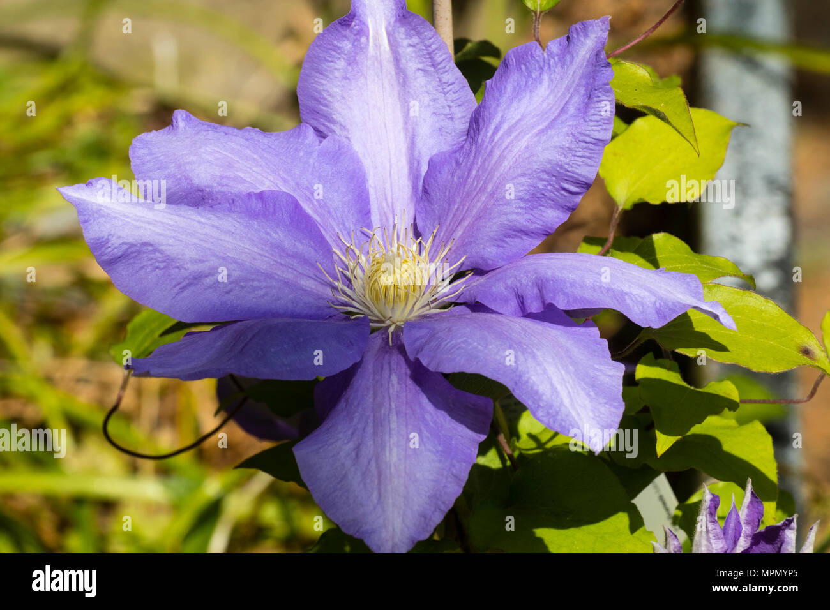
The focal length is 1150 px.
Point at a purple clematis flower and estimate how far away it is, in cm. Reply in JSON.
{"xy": [739, 530], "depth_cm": 26.2}
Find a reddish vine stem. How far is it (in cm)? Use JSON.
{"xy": [788, 400], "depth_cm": 30.0}
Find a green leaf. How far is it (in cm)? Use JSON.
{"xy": [561, 510], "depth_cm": 27.2}
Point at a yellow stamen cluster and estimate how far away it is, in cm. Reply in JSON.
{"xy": [392, 277], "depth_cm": 27.6}
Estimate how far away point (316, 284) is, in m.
0.276
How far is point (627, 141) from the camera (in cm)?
30.9
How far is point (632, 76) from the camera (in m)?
0.272
